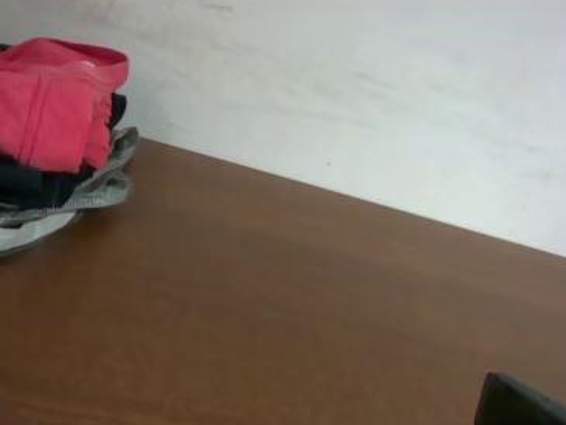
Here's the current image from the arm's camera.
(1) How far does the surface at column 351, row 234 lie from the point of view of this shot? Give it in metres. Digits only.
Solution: 0.574
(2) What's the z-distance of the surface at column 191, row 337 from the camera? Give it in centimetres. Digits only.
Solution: 35.1
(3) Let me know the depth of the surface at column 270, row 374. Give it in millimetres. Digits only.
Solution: 346
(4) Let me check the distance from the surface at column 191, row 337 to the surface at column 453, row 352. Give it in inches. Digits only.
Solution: 9.1
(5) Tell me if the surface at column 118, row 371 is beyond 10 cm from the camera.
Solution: yes
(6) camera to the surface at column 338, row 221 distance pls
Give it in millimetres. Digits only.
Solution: 591
